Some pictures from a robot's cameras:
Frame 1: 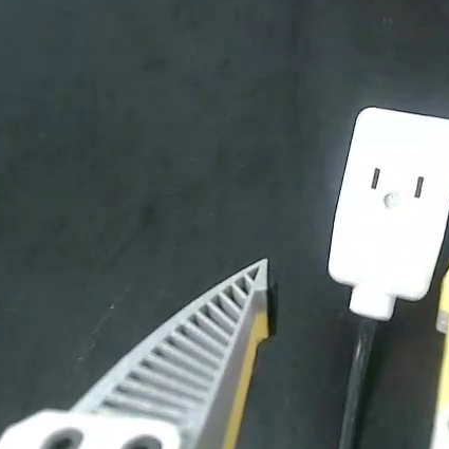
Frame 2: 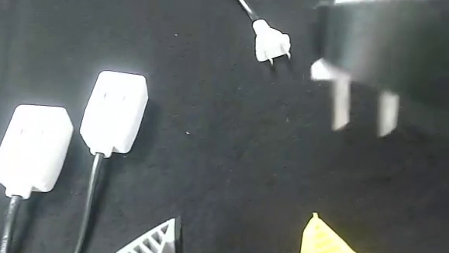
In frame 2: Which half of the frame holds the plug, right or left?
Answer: left
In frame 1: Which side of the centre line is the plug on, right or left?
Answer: right
